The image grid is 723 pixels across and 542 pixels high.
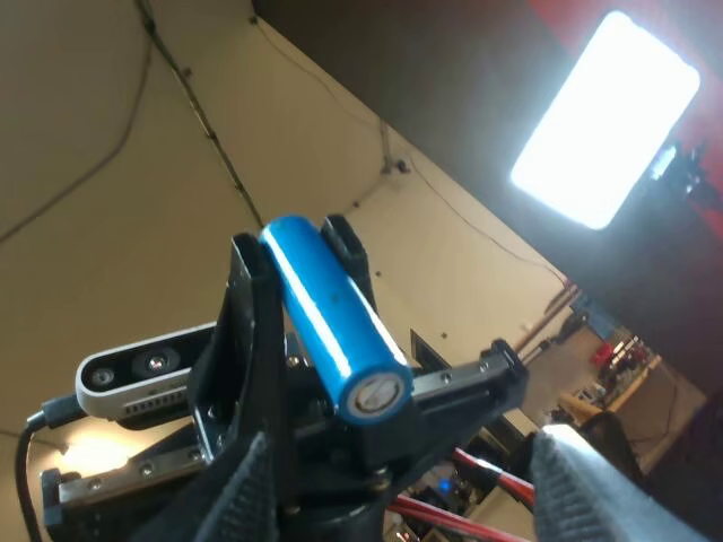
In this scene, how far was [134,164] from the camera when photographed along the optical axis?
2633mm

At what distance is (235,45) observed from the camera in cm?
263.2

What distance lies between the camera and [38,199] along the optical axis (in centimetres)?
243.9

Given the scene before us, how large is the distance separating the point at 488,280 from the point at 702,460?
1.606 m

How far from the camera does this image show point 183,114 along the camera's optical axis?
2.654m

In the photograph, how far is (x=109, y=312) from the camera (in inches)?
116.60

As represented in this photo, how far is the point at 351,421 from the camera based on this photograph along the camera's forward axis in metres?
0.152

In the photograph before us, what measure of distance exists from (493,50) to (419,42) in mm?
275

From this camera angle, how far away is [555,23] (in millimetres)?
1266

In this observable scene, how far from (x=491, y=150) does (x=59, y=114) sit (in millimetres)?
1483

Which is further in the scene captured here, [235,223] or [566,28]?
[235,223]

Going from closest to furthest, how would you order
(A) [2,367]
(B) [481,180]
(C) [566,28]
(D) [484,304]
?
(C) [566,28] < (B) [481,180] < (A) [2,367] < (D) [484,304]

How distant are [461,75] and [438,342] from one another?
1915 millimetres

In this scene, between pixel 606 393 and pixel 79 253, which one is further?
pixel 606 393

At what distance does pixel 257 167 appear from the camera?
306.7 cm

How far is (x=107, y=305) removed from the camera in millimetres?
2936

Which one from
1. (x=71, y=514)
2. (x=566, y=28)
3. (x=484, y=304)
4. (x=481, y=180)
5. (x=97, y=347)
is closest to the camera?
(x=71, y=514)

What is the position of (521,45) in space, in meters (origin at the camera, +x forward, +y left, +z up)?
(1.418, -0.309, 0.484)

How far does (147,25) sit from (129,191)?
0.642 m

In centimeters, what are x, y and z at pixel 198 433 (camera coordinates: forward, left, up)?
(22.2, 5.5, -4.9)

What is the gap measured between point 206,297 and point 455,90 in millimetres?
1985

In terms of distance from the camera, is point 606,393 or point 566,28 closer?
point 566,28

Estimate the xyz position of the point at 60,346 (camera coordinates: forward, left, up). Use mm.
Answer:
(2881, 1288, -268)
